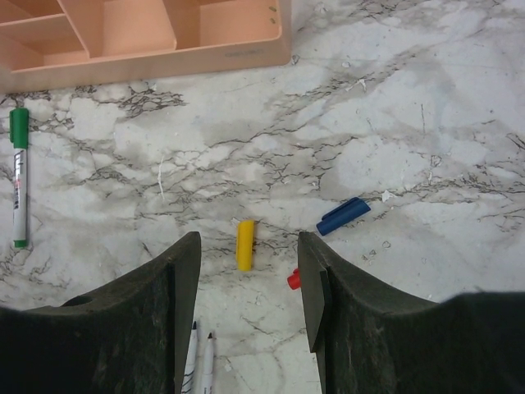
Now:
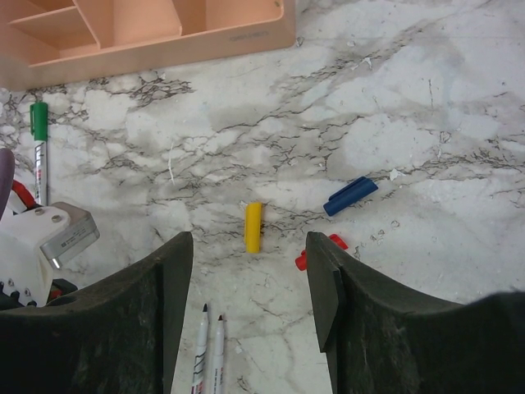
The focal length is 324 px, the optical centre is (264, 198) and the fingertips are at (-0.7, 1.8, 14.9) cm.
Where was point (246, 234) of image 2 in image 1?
[237, 251]
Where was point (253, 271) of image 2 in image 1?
[244, 288]
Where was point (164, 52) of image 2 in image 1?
[156, 64]
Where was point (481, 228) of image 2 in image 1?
[469, 250]
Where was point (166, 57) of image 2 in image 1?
[157, 69]
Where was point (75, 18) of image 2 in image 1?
[63, 25]
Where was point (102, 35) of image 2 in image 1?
[91, 44]
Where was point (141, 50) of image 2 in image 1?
[132, 61]
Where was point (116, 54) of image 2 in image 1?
[106, 63]
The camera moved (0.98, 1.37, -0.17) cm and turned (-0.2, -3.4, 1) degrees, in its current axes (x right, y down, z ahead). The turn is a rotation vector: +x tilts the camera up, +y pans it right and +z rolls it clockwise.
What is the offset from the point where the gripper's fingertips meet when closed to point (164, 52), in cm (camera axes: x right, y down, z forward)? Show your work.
Match in image 1: (156, 64)
Lens distortion: small
Corrected for the turn = (156, 64) rotated by (0.2, 3.4, -1) degrees = (175, 67)
Shift in y = 67 - 52 = 15 px
Pixels from centre = 67 - 198 = -131 px
Depth = (focal length * move down - pixels from centre * move ahead) / shift = (324 * 1.37 - (-131) * (-0.17)) / 15 = (443.88 - 22.27) / 15 = 421.61 / 15 = 28.1 cm
Right of the camera = (x - centre x) * depth / focal length = (164 - 264) * 28.1 / 324 = -8.7 cm
Down from the camera = (y - centre y) * depth / focal length = (52 - 198) * 28.1 / 324 = -12.7 cm
From the fingertips = (right, down, depth) - fingertips = (-8.7, -12.7, 28.1) - (-0.7, 1.8, 14.9) = (-8.0, -14.5, 13.2) cm
Is that point where the fingertips would close? no
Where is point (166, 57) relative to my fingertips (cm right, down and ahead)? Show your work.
Match in image 1: (157, 69)
Lens distortion: small
Corrected for the turn = (157, 69) rotated by (0.2, 3.4, -1) degrees = (176, 72)
Shift in y = 72 - 57 = 15 px
Pixels from centre = 72 - 198 = -126 px
Depth = (focal length * move down - pixels from centre * move ahead) / shift = (324 * 1.37 - (-126) * (-0.17)) / 15 = (443.88 - 21.42) / 15 = 422.46 / 15 = 28.2 cm
Right of the camera = (x - centre x) * depth / focal length = (166 - 264) * 28.2 / 324 = -8.5 cm
Down from the camera = (y - centre y) * depth / focal length = (57 - 198) * 28.2 / 324 = -12.3 cm
From the fingertips = (right, down, depth) - fingertips = (-8.5, -12.3, 28.2) - (-0.7, 1.8, 14.9) = (-7.8, -14.1, 13.3) cm
Is that point where the fingertips would close? no
